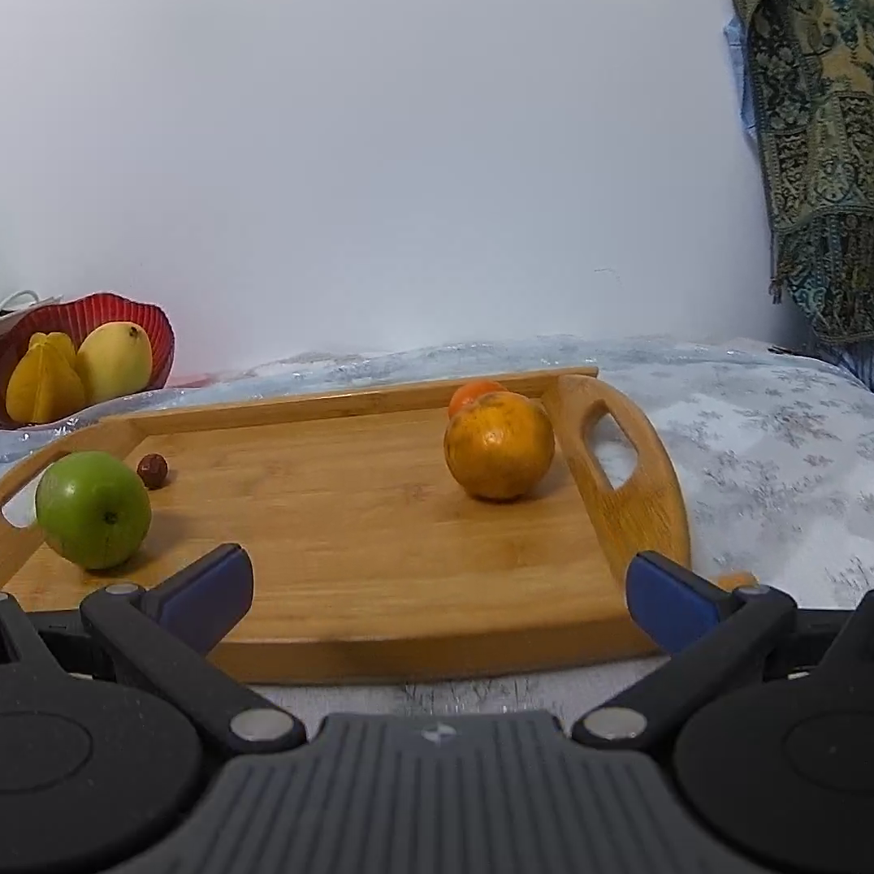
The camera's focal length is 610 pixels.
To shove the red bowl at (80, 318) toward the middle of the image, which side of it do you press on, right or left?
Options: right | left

left

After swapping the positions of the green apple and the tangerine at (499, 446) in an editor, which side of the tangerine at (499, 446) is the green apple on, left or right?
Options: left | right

right

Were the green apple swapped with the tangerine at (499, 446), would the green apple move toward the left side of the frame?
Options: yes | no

no

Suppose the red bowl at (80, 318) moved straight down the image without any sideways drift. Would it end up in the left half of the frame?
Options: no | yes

yes

